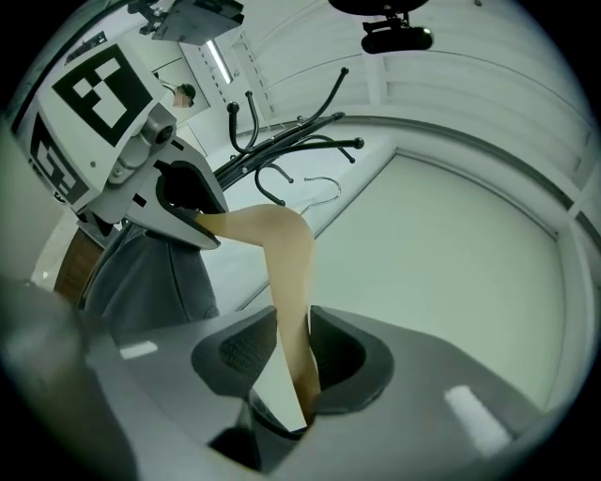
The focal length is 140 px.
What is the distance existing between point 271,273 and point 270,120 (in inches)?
111.62

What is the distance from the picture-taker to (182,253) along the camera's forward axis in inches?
4.54

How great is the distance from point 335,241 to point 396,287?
312mm

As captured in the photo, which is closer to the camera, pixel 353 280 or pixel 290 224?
pixel 290 224

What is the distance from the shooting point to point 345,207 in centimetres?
73.3

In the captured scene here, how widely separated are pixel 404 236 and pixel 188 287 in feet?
2.37

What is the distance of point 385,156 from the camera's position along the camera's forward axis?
0.86 meters

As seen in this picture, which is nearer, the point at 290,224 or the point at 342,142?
the point at 290,224

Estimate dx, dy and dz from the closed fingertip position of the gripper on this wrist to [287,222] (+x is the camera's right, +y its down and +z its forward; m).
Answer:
(-0.004, -0.067, 0.024)

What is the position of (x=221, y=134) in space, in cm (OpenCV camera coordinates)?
(-221.5, -292.4, 320.8)

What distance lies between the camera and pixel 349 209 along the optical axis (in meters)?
0.72

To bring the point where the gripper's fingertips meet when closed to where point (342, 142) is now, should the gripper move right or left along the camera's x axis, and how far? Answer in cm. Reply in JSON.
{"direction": "right", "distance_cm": 8.6}

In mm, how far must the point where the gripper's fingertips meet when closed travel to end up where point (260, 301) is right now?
521

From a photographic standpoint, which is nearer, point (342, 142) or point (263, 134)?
point (342, 142)

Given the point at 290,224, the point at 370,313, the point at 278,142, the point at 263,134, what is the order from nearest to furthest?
the point at 290,224 < the point at 278,142 < the point at 370,313 < the point at 263,134

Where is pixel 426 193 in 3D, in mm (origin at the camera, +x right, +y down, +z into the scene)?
(751, -263, 648)

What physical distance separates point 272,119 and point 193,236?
2.76 meters

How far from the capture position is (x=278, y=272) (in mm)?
111

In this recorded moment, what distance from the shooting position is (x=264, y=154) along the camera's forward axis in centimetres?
28.5

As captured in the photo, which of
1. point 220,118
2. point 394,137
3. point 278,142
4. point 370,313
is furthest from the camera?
point 220,118

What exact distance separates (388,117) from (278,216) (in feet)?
5.31

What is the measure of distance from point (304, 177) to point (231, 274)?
599 mm

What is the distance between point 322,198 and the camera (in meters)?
0.63

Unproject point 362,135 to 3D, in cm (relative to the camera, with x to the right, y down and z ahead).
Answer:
(51.7, -82.7, 94.8)

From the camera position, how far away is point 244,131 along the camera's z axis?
291.8 centimetres

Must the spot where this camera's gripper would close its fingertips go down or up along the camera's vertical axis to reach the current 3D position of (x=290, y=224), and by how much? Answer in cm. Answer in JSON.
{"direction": "up", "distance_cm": 6.5}

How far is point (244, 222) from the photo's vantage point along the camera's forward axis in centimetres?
12.9
